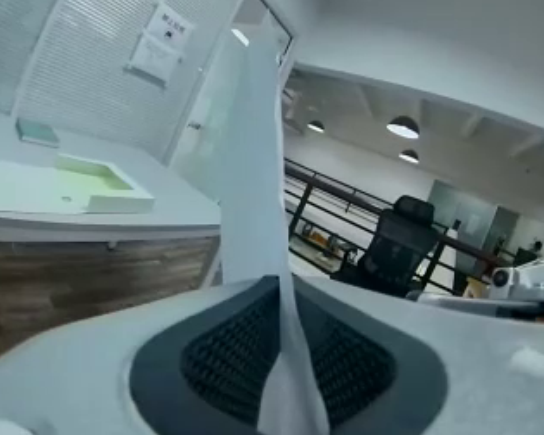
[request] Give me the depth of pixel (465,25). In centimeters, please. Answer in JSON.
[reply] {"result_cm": 163.0}
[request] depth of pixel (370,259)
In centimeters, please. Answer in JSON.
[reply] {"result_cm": 211.3}
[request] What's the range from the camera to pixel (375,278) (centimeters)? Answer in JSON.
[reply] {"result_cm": 205.8}
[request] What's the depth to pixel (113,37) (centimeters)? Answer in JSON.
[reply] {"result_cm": 115.8}
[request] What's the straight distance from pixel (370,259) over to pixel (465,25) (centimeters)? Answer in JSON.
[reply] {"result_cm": 237.3}
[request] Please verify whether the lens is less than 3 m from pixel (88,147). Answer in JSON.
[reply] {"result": true}
